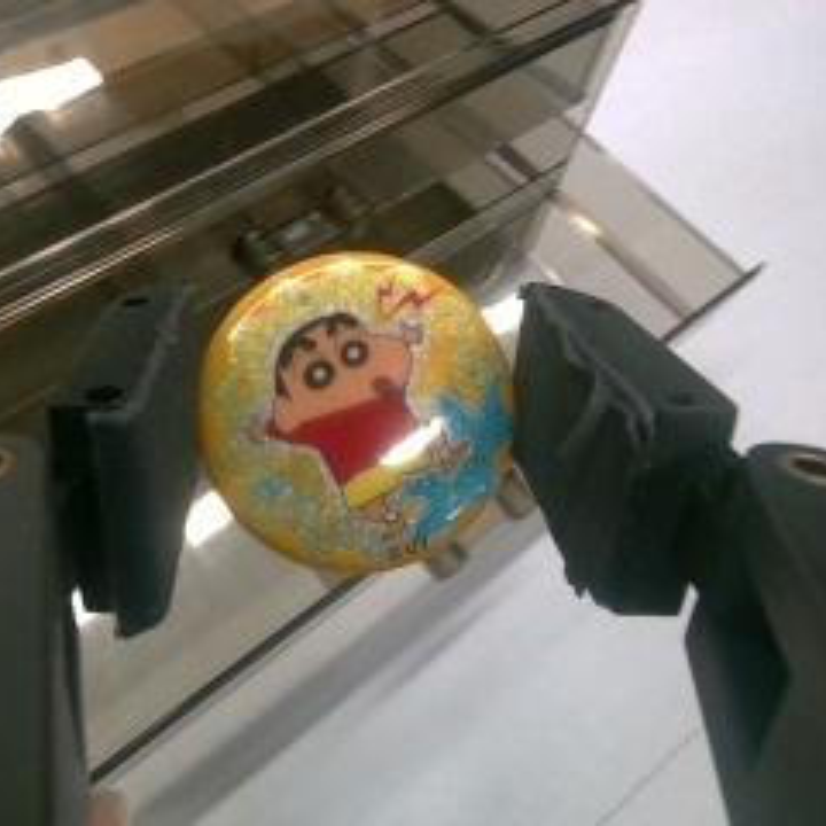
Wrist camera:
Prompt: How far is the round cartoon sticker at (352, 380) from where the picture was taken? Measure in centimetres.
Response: 9 centimetres

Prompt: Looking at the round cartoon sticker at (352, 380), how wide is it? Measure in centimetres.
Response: 4 centimetres

